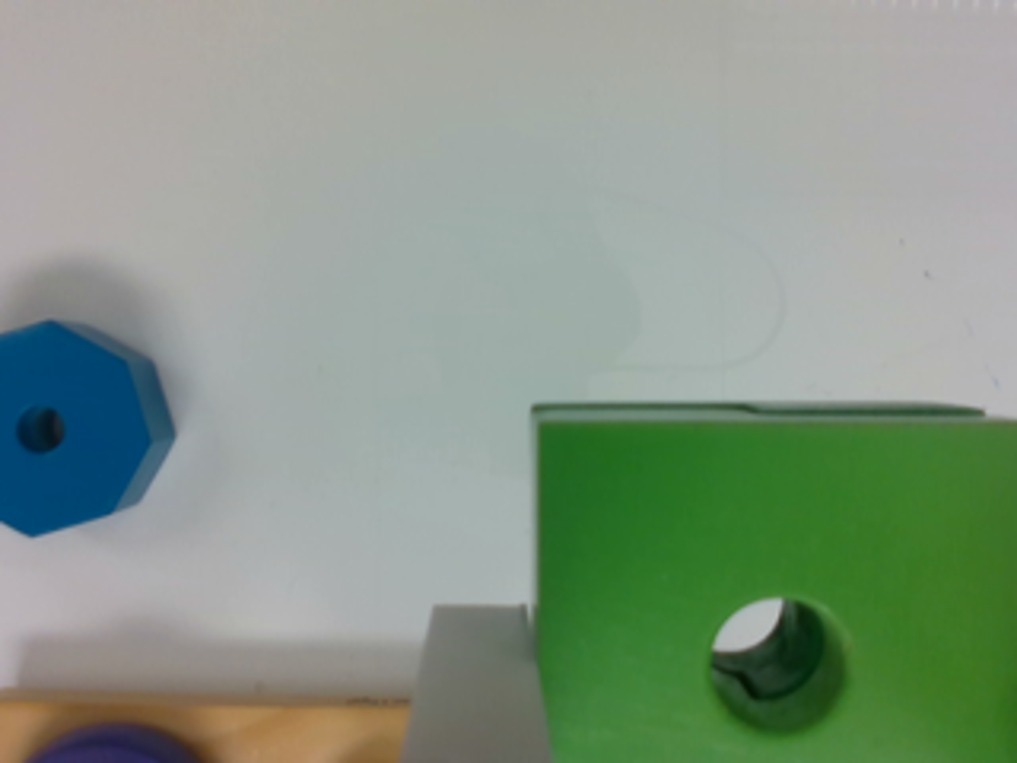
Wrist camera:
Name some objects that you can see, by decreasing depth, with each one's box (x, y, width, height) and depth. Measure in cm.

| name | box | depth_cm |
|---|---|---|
| wooden board | [0, 696, 410, 67] | 34.5 |
| blue hexagonal block | [0, 321, 175, 216] | 33.7 |

